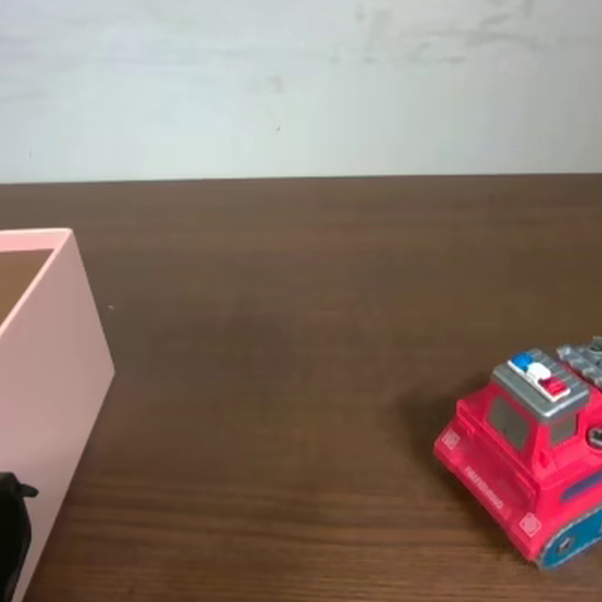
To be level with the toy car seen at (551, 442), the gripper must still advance 12 centimeters.
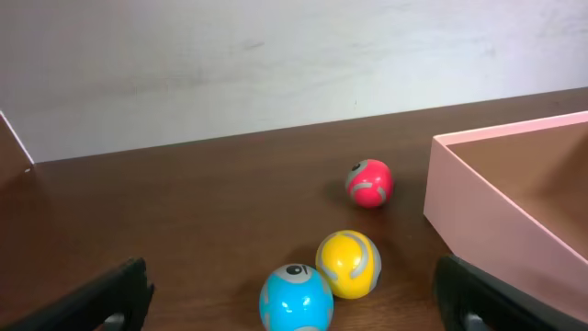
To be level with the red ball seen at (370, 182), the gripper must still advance 23 centimeters.
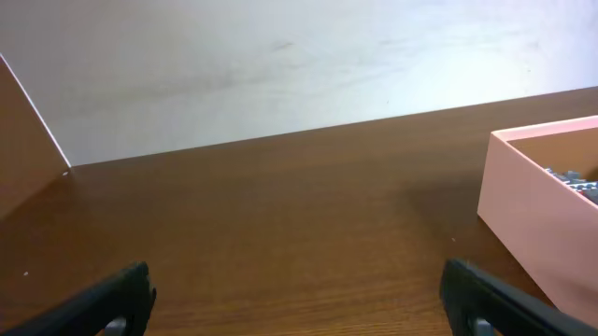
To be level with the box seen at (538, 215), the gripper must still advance 12 centimeters.
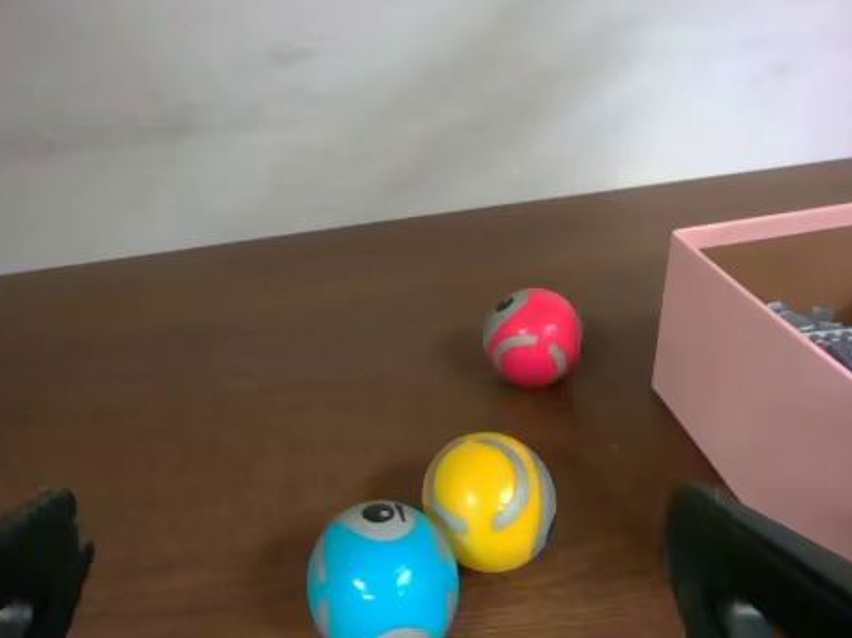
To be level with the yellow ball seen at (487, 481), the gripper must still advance 12 centimeters.
